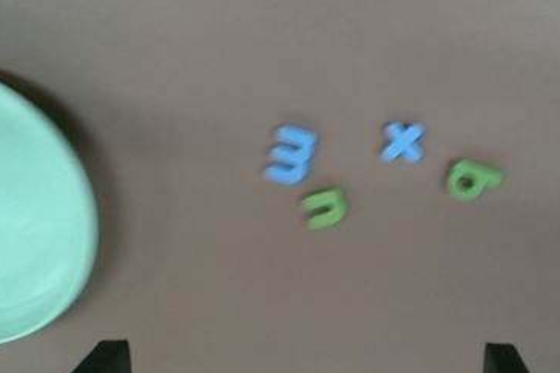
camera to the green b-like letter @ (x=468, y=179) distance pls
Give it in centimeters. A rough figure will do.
about 40 centimeters
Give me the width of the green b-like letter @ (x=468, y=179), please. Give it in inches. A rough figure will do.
about 1 inch
